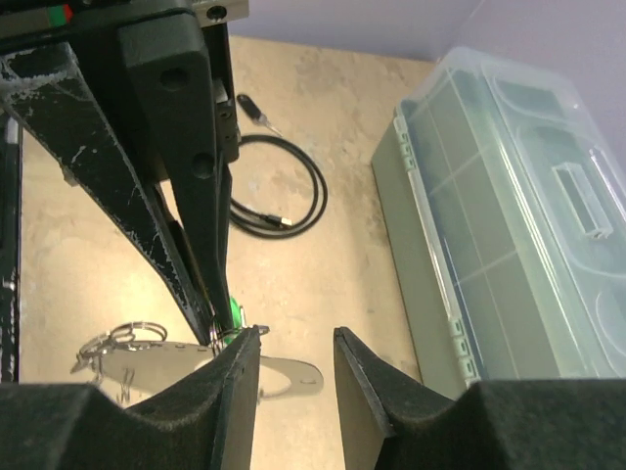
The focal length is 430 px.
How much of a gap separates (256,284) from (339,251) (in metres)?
0.124

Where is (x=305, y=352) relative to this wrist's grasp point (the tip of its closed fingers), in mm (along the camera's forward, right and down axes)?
(324, -3, 102)

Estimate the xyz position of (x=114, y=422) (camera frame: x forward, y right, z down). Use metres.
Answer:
(0.036, -0.017, 0.016)

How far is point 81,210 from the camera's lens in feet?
1.494

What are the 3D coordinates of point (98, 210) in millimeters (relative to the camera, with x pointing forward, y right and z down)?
(462, -237, -27)

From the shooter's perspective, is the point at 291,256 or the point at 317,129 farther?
the point at 317,129

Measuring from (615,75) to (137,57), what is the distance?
2.327 feet

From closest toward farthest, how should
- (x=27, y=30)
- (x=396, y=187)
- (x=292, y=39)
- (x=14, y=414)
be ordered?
(x=14, y=414) < (x=27, y=30) < (x=396, y=187) < (x=292, y=39)

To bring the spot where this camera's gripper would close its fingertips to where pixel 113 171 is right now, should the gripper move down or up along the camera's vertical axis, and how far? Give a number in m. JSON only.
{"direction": "up", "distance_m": 0.048}

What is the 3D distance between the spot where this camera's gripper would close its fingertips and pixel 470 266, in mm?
327

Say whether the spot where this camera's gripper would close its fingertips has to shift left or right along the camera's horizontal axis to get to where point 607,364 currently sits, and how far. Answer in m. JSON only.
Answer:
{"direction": "right", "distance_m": 0.232}

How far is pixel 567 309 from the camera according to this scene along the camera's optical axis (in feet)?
1.137

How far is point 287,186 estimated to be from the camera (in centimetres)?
57.3

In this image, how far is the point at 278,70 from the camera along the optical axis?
0.678 metres

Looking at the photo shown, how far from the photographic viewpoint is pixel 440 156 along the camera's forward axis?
48.5 centimetres

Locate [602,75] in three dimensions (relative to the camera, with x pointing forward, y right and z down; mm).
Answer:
(621, 419, -230)

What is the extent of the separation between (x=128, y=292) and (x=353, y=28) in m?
0.598

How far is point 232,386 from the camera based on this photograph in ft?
0.279

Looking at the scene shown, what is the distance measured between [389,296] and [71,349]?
36.2 centimetres

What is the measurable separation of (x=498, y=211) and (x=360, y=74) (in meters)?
0.436

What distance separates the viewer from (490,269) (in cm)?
40.9

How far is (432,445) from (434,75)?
531mm

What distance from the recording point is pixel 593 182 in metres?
0.448

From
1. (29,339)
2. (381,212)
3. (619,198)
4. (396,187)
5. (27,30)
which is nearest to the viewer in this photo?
(27,30)

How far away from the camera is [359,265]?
0.553 m

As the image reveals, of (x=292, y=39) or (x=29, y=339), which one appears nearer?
(x=29, y=339)

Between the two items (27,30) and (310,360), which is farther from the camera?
(310,360)
